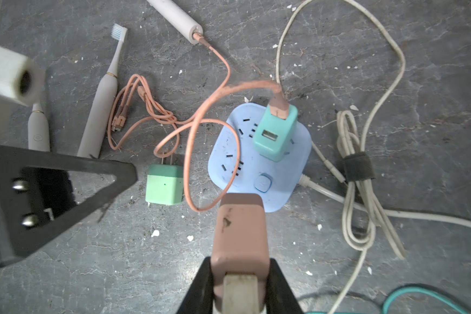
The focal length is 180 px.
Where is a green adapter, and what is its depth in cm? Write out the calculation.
Position in the image: (275, 130)
Edge pixels: (258, 123), (291, 136)
Apparent span = √((291 - 258)² + (136 - 123)²) = 35 px
Real span ≈ 2.8 cm
Depth = focal length × real span / apparent span = 180 × 2.8 / 35 = 14.4 cm
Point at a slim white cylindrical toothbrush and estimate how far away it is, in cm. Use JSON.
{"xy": [93, 135], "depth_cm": 26.2}
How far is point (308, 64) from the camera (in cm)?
22.3
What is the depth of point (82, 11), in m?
0.33
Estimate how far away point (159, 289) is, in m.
0.23
